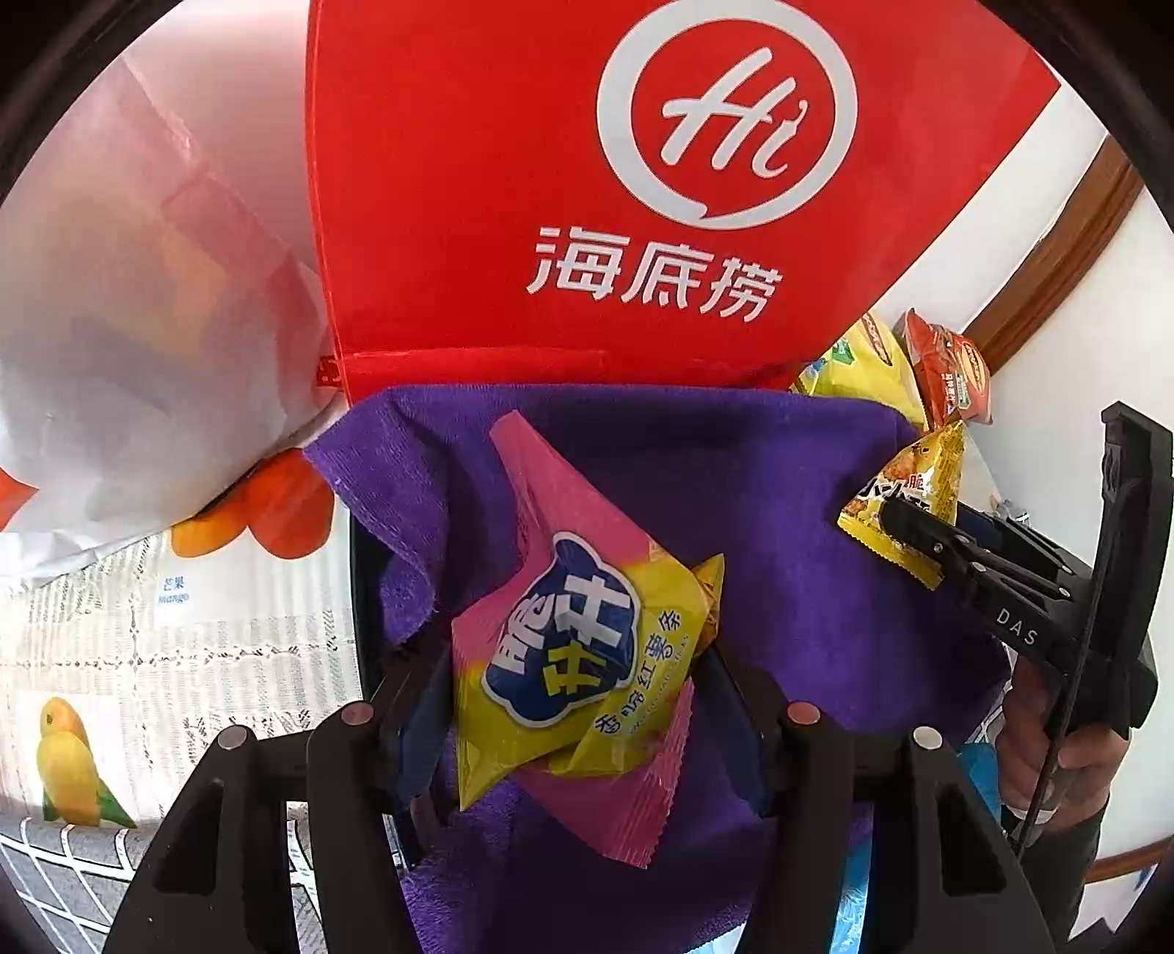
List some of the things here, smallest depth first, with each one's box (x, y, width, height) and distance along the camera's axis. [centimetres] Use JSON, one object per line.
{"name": "purple towel", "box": [307, 386, 700, 568], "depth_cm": 22.1}
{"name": "yellow snack bag", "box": [792, 314, 136, 118], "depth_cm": 25.1}

